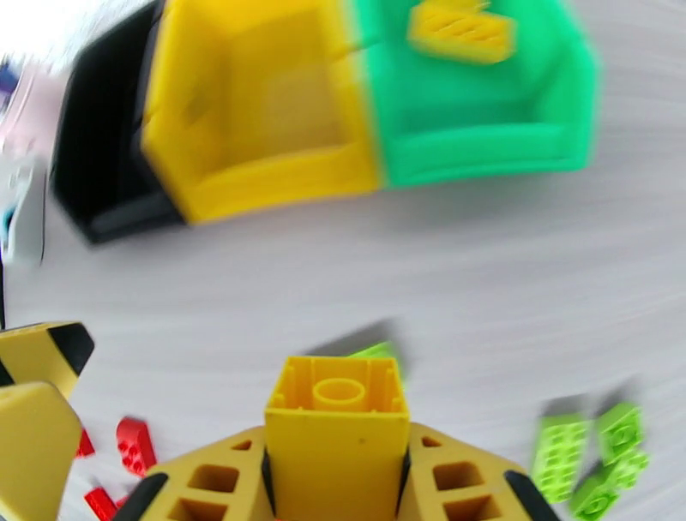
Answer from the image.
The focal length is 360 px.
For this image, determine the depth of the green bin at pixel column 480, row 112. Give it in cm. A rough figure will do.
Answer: 20 centimetres
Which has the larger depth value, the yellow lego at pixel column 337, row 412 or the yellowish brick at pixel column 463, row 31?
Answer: The yellowish brick
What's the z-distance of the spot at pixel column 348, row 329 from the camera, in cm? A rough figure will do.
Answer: 22 centimetres
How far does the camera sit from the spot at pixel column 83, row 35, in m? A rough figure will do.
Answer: 0.32 metres
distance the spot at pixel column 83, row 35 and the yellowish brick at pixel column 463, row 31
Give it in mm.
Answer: 495 millimetres
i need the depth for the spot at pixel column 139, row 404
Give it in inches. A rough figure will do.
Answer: 10 inches
